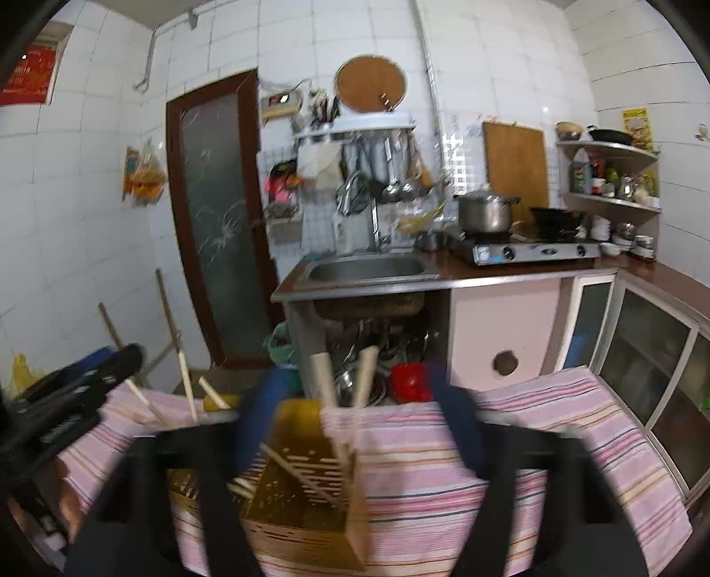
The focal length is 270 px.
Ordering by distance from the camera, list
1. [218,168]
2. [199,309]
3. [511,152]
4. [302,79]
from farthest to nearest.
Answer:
[199,309]
[218,168]
[511,152]
[302,79]

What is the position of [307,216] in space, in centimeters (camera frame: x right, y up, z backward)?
(-25.5, 39.3, -137.9)

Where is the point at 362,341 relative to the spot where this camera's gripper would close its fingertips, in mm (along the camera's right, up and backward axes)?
(32, -213, -1224)

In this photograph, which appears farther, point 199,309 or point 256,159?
point 199,309

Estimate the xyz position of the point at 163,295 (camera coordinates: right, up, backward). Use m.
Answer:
(-1.313, -0.026, -1.532)

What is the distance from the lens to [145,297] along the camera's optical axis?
1.368 metres

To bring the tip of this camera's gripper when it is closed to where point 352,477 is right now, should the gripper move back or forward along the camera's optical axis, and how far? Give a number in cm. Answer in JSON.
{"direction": "forward", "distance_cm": 3.9}

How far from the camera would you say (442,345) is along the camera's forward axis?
1.058 m

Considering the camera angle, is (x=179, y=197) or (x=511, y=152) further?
(x=179, y=197)

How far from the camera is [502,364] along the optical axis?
1063 millimetres

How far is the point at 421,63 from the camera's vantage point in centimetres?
107.0

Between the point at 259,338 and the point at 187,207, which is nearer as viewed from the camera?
the point at 187,207

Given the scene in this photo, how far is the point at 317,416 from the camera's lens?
0.589ft

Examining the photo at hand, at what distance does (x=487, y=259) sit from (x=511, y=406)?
709mm

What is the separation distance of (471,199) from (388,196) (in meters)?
0.385

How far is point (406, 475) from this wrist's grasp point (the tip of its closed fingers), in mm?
224

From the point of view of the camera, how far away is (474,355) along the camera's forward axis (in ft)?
3.384

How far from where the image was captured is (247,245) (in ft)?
4.809

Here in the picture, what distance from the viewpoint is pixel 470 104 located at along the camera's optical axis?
45.07 inches

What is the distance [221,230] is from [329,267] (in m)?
0.772

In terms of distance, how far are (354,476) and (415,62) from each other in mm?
1676

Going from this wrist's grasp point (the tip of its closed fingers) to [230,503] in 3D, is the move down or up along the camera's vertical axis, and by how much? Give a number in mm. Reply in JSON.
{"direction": "down", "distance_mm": 20}

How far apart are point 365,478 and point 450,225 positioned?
4.305 feet

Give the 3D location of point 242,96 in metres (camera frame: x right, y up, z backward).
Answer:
(-0.634, 1.086, -1.144)

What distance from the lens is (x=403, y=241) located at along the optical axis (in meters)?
1.366

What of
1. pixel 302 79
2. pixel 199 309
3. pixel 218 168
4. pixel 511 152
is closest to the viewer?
pixel 302 79

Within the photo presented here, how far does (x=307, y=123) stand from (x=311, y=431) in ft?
4.594
